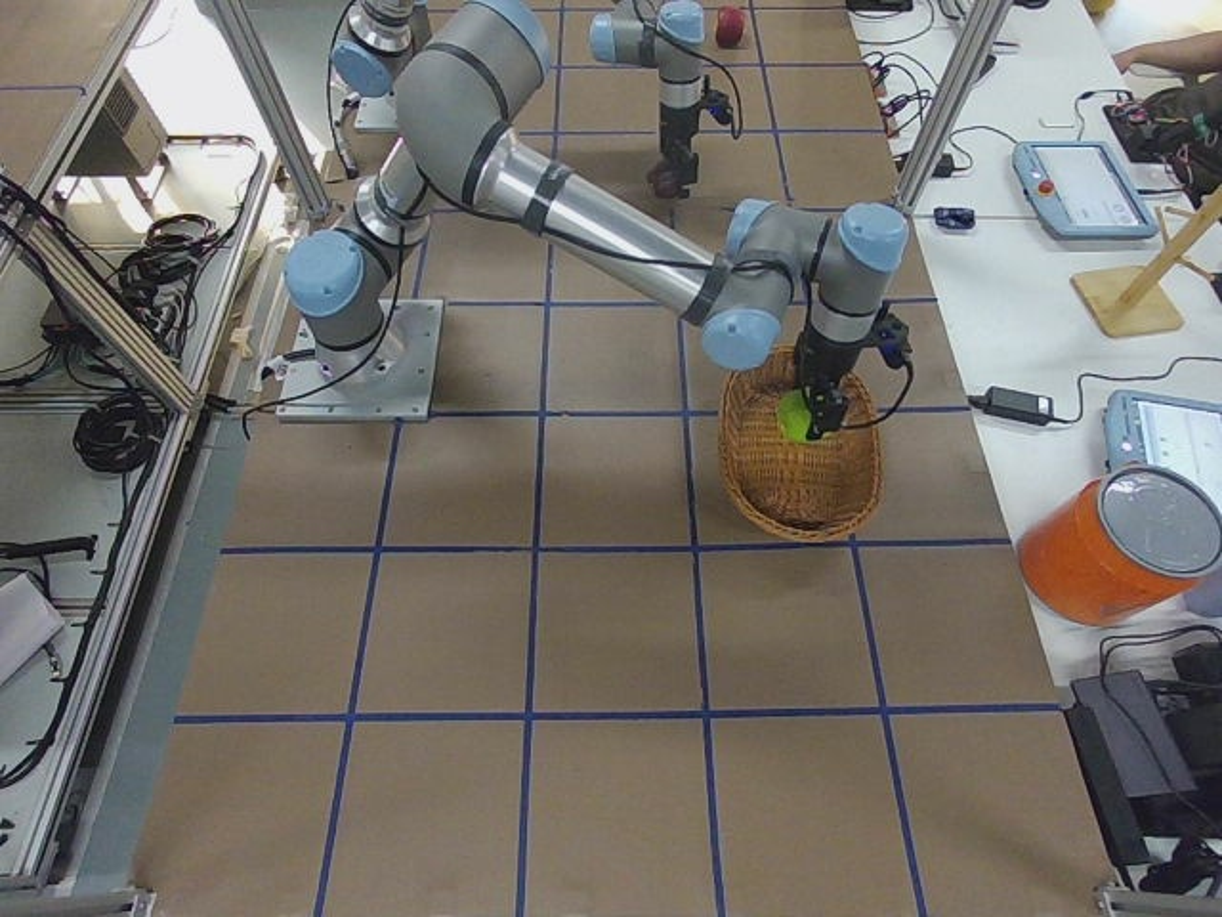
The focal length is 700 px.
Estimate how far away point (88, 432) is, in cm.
190.3
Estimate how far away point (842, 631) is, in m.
0.999
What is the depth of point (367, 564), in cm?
105.6
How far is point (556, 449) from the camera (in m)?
1.149
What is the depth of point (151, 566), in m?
1.820
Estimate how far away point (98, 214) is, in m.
2.354
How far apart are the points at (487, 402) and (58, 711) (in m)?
1.277
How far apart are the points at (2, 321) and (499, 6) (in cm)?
218.5
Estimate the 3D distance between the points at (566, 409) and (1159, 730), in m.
0.940
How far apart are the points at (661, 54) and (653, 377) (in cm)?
54.3
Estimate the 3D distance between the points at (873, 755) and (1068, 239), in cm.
115.5
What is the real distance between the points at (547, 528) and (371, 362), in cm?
40.5
